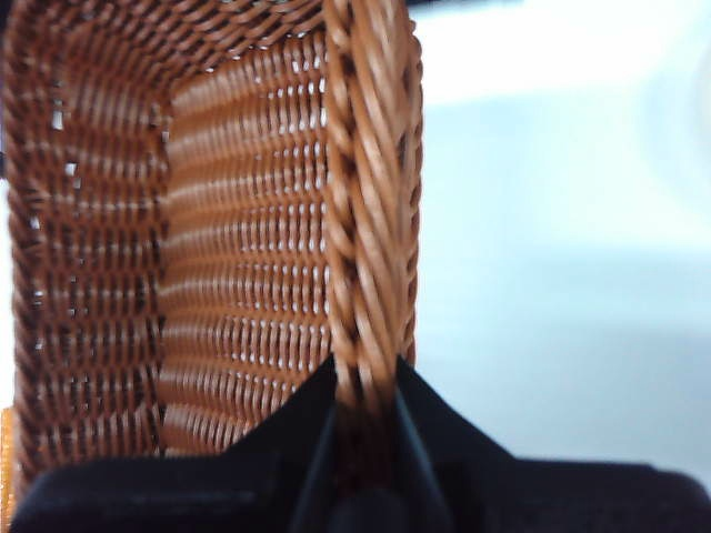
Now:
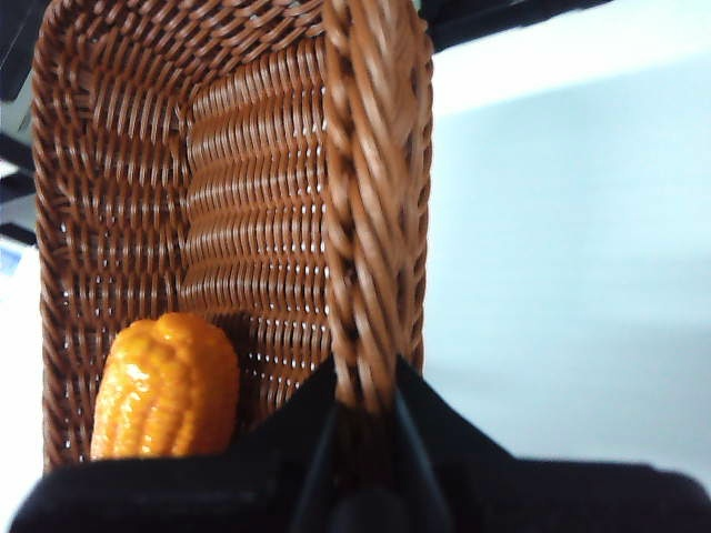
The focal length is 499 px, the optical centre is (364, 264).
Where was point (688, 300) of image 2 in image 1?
[538, 270]
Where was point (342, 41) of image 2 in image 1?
moved
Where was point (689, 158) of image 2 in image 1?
[550, 140]
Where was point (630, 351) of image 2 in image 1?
[487, 316]
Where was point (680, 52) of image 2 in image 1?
[551, 40]
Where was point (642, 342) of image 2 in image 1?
[497, 308]
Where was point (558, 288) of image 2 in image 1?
[429, 257]
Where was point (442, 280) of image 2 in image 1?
hidden
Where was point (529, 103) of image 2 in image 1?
hidden
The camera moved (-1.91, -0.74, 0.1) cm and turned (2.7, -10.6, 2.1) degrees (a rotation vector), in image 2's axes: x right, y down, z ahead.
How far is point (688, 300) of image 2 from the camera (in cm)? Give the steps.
Match in image 1: (538, 270)
Lens distortion: small
Corrected for the turn = (538, 270) rotated by (-2.7, 10.6, -2.1) degrees = (651, 286)
Disparity in x = 651 - 688 = -37 px
Pixels from centre = 651 - 364 = 287 px
Depth = (focal length × move right - pixels from centre × move ahead) / disparity = (499 × (-1.91) - 287 × 0.1) / (-37) = (-953.09 - 28.7) / (-37) = -981.79 / (-37) = 26.5 cm
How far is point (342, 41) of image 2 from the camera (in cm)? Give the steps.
Match in image 1: it moved, so can't triangulate
Depth ≈ 10.7 cm
